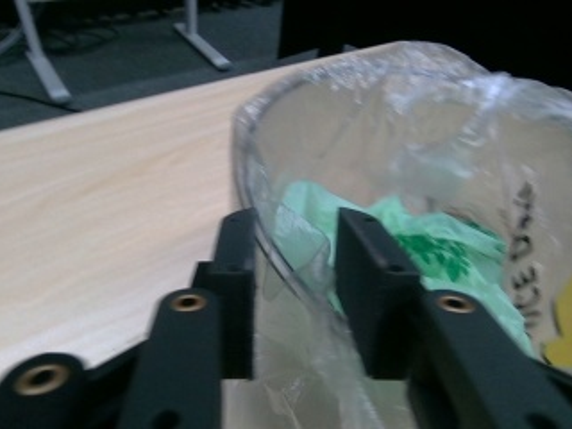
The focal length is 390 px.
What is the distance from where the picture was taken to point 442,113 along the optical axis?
0.20 m

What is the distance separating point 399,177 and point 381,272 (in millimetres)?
146

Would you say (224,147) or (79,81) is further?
(79,81)

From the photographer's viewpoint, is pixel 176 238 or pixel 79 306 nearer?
pixel 79 306

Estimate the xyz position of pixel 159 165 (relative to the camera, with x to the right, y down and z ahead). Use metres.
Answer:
(-0.117, -0.045, 0.352)

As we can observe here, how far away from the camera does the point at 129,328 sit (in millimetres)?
243

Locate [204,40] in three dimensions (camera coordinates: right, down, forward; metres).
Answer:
(-0.443, -0.945, 2.073)

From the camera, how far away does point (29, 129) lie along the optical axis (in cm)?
35.9

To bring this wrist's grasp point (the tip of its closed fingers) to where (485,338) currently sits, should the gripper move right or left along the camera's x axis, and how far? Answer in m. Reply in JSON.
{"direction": "right", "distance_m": 0.028}

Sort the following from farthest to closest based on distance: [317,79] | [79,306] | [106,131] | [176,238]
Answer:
[106,131], [176,238], [79,306], [317,79]

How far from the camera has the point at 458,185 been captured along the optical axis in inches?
8.34

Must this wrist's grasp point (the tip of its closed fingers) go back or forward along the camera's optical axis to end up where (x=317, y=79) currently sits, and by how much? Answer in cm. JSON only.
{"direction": "forward", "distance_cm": 6.1}

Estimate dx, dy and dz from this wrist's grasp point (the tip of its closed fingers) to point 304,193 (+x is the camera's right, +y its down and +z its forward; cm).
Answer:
(0.6, -1.7, 6.5)

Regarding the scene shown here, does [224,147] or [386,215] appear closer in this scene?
[386,215]

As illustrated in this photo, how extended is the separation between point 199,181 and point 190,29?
6.386 ft

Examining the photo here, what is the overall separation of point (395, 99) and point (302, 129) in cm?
4.9

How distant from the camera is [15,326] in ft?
0.76

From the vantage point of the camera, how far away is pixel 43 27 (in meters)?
1.92

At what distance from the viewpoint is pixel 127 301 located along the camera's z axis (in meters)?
0.26

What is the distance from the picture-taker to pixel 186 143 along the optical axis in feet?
1.25

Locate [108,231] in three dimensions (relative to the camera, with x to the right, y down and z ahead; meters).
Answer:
(-0.138, 0.013, 0.291)

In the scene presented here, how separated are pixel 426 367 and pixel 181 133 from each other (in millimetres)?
364

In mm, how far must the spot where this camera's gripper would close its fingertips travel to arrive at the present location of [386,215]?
107

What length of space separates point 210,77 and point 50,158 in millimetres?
1597

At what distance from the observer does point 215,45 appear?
2046mm

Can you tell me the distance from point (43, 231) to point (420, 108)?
27.2 cm

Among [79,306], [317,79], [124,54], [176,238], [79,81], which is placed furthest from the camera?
[124,54]
